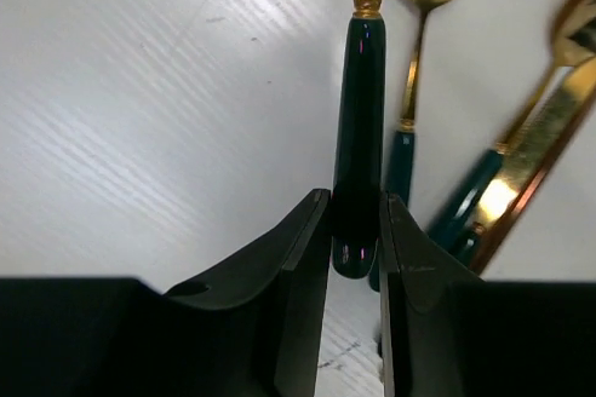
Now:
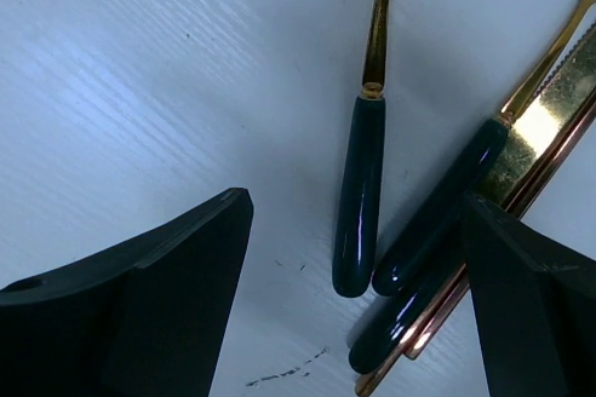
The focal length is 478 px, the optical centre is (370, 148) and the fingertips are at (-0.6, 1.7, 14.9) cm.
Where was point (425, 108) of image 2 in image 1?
[442, 141]
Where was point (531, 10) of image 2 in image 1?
[517, 70]
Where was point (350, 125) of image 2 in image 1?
[389, 150]
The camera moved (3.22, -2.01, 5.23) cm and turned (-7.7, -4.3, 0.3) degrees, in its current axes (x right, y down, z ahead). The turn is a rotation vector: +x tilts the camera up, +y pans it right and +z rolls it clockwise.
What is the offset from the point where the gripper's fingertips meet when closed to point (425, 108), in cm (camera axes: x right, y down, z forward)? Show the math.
Same point in image 1: (442, 141)
Lens distortion: small
Without the rotation = (442, 141) rotated by (7.7, 4.3, -0.3) degrees = (480, 75)
Disparity in x = 480 − 425 = 55 px
Pixels from centre = 480 − 370 = 110 px
Depth = (focal length × move right − pixels from centre × move ahead) ÷ disparity = (478 × 3.22 − 110 × 5.23) ÷ 55 = (1539.16 − 575.3) ÷ 55 = 963.86 ÷ 55 = 17.5 cm
Right of the camera = (x − centre x) × depth ÷ focal length = (425 − 370) × 17.5 ÷ 478 = 2.0 cm
Down from the camera = (y − centre y) × depth ÷ focal length = (108 − 148) × 17.5 ÷ 478 = -1.5 cm
Offset = (right, down, depth) − fingertips = (2.0, -1.5, 17.5) − (-0.6, 1.7, 14.9) = (2.6, -3.2, 2.6) cm
Between the fingers? no
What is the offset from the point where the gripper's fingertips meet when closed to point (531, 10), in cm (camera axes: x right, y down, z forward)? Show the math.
Same point in image 1: (517, 70)
Lens distortion: small
Without the rotation = (517, 70) rotated by (7.7, 4.3, -0.3) degrees = (562, -2)
Disparity in x = 562 − 531 = 31 px
Pixels from centre = 562 − 370 = 192 px
Depth = (focal length × move right − pixels from centre × move ahead) ÷ disparity = (478 × 3.22 − 192 × 5.23) ÷ 31 = (1539.16 − 1004.16) ÷ 31 = 535 ÷ 31 = 17.3 cm
Right of the camera = (x − centre x) × depth ÷ focal length = (531 − 370) × 17.3 ÷ 478 = 5.8 cm
Down from the camera = (y − centre y) × depth ÷ focal length = (10 − 148) × 17.3 ÷ 478 = -5.0 cm
Offset = (right, down, depth) − fingertips = (5.8, -5.0, 17.3) − (-0.6, 1.7, 14.9) = (6.4, -6.7, 2.4) cm
Between the fingers? no
